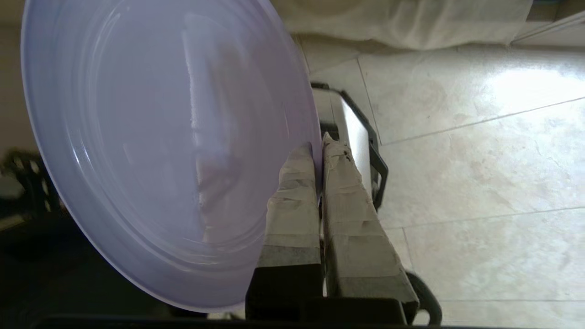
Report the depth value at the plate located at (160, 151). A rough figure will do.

around 0.20m

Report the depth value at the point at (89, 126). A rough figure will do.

around 0.19m

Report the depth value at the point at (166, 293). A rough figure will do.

around 0.18m

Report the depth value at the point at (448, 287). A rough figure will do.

around 1.12m

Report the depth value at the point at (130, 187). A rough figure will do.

around 0.20m

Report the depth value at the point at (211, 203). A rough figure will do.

around 0.19m

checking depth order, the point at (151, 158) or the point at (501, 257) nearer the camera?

the point at (151, 158)

